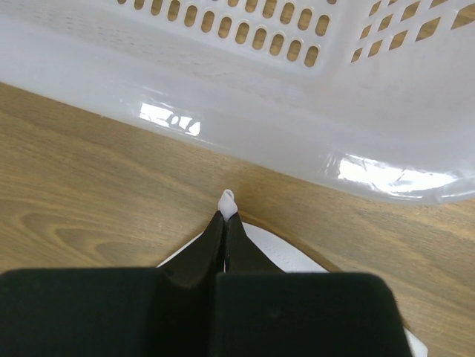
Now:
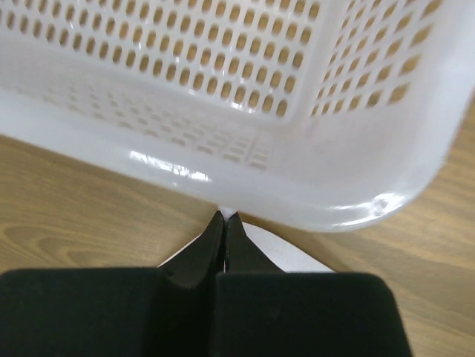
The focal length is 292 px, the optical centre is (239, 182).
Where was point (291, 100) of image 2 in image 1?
[323, 46]
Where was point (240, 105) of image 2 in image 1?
[259, 52]
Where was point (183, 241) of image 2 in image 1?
[190, 218]
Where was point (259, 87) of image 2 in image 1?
[284, 28]
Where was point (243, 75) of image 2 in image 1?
[264, 13]
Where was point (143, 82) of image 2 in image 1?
[139, 22]
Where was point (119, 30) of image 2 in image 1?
out of view
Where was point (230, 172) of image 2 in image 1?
[264, 114]
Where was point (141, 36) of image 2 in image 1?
out of view
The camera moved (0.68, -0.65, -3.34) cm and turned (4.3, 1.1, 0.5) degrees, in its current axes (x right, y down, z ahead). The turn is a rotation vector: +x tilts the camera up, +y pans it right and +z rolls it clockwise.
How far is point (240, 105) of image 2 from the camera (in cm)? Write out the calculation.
In image 1: (259, 52)
Lens distortion: small
Corrected for the turn = (259, 52) rotated by (-4.3, -1.1, -0.5) degrees = (252, 77)
Shift in y = 77 - 105 = -28 px
Pixels from centre = 77 - 182 = -105 px
Depth = (focal length · move down - pixels from centre · move ahead) / shift = (292 · (-0.65) - (-105) · (-3.34)) / (-28) = (-189.8 - 350.7) / (-28) = -540.5 / (-28) = 19.3 cm
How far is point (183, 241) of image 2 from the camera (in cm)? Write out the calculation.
In image 1: (190, 218)
Lens distortion: small
Corrected for the turn = (190, 218) rotated by (-4.3, -1.1, -0.5) degrees = (184, 241)
Shift in x = 184 - 183 = 1 px, too small to triangulate
Estimated depth ≈ 20.3 cm
